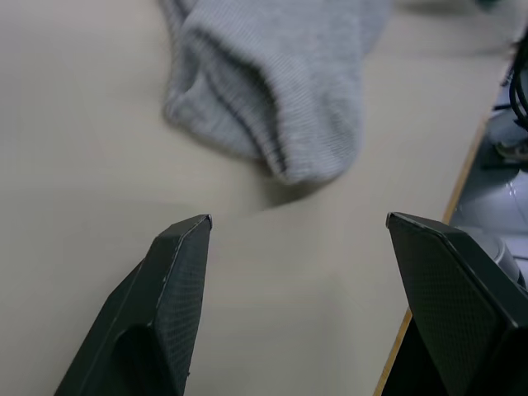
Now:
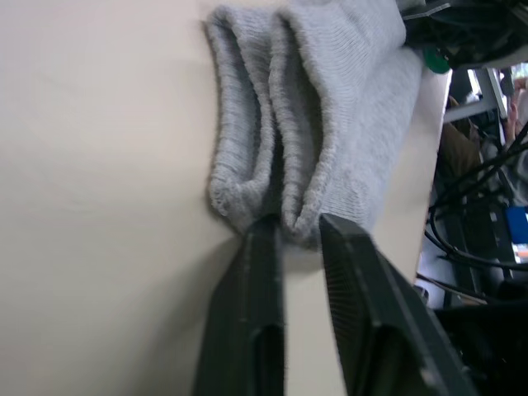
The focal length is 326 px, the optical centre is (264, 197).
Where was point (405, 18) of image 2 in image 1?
out of view
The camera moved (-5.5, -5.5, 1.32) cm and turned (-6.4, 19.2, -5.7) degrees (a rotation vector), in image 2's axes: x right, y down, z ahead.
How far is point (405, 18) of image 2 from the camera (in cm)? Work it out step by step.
In image 1: out of view, so can't triangulate
Estimated depth ≈ 19.0 cm
